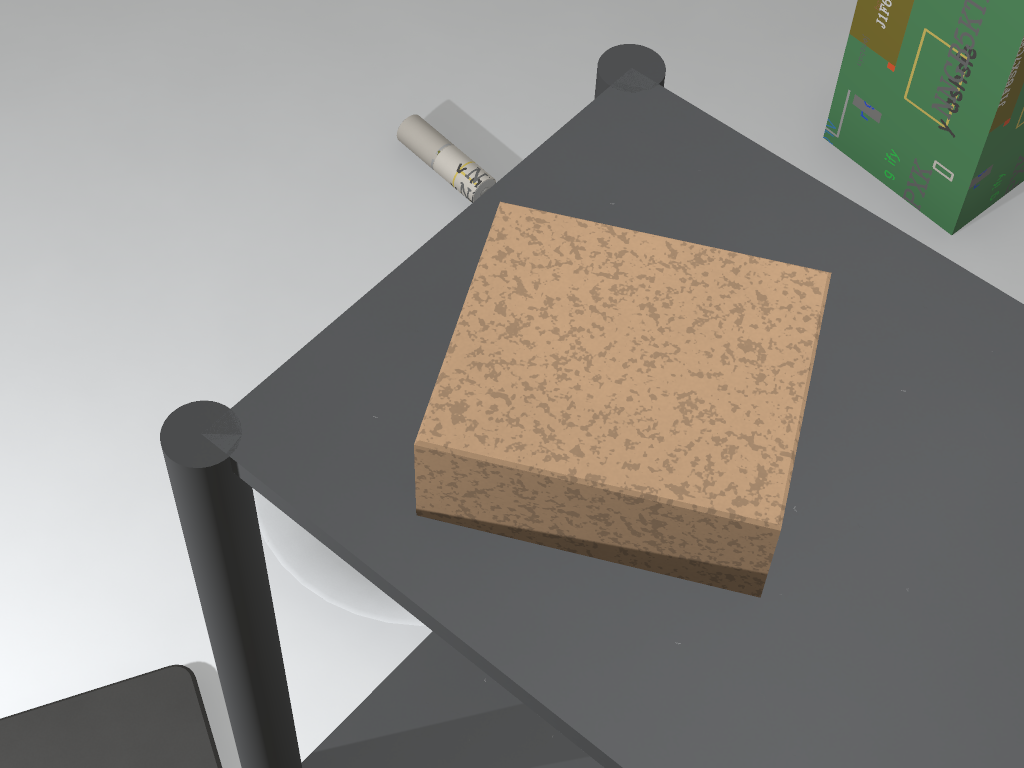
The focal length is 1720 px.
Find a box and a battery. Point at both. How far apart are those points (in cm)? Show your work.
Box: at (623, 398), depth ≈ 35.4 cm
Battery: at (444, 158), depth ≈ 96.1 cm
Offset in the image plane ≈ 14.2 cm
Depth offset = 96.1 - 35.4 = 60.7 cm
Total distance = √(offset in the image plane² + depth offset²) = √(14.2² + 60.7²) = 62.3 cm
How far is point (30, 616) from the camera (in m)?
0.81
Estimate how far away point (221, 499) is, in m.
0.39
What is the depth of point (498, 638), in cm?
35.4
